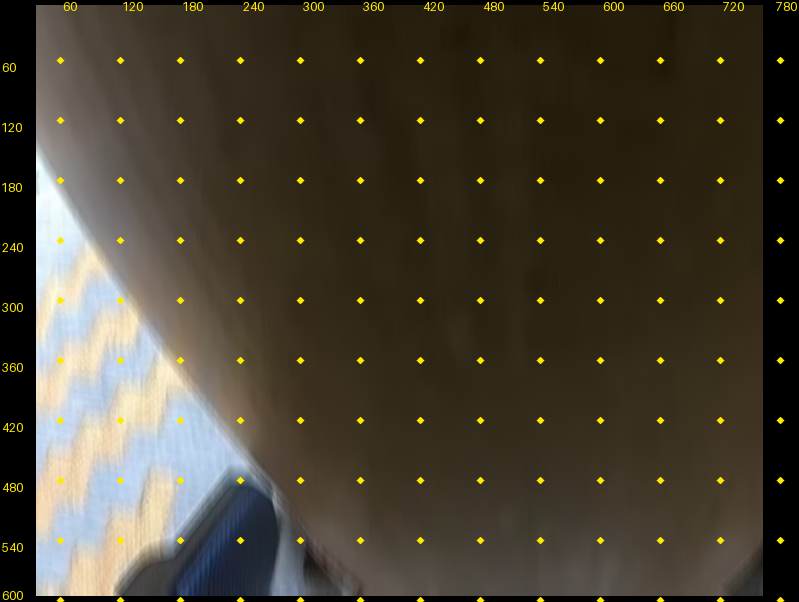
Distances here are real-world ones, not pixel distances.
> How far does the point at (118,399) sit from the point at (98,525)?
0.033 m
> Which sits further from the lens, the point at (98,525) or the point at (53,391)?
the point at (53,391)
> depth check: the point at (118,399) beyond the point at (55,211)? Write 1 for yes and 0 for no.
0
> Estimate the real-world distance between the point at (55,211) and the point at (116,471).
0.105 m
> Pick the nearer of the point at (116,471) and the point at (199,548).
the point at (199,548)
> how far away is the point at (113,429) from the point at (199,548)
0.064 m
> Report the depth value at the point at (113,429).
0.148 m
